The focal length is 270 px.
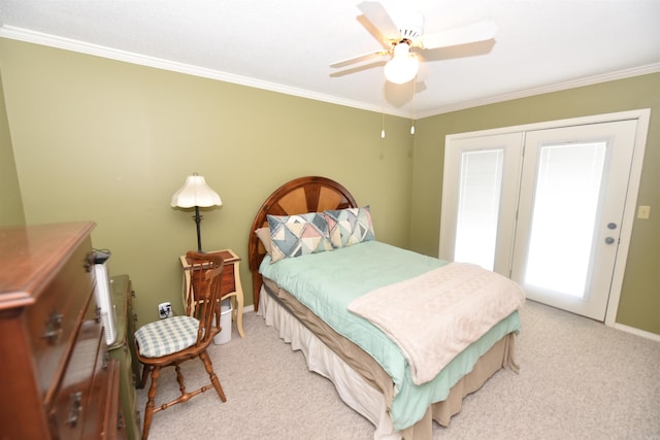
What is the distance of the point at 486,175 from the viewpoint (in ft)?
11.4

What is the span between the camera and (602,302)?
2711 millimetres

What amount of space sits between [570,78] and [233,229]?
11.9 ft

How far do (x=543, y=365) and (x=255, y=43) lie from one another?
3.30m

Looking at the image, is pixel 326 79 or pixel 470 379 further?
pixel 326 79

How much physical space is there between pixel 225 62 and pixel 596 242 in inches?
152

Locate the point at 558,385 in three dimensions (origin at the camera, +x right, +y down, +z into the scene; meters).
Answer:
(1.63, 1.18, 1.94)

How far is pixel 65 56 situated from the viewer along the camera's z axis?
6.39 ft

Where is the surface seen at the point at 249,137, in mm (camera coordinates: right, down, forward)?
(-821, -837, 2766)

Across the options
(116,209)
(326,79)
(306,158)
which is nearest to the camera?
(116,209)

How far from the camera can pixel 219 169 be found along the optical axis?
8.61 ft

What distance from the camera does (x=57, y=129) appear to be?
1974 millimetres

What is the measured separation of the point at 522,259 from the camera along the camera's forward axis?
3.21 metres

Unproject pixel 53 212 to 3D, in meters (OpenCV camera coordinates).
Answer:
(-2.05, -0.05, 2.01)

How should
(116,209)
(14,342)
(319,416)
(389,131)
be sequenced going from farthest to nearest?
1. (389,131)
2. (116,209)
3. (319,416)
4. (14,342)

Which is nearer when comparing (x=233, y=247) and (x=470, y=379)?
(x=470, y=379)

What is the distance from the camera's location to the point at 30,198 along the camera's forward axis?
6.38 ft

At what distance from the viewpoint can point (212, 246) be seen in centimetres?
267

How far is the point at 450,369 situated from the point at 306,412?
93cm

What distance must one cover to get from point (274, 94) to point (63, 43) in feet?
5.28

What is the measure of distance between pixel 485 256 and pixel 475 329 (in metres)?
2.26

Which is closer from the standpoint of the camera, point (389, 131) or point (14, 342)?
point (14, 342)

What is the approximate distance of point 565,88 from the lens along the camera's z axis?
2.76m
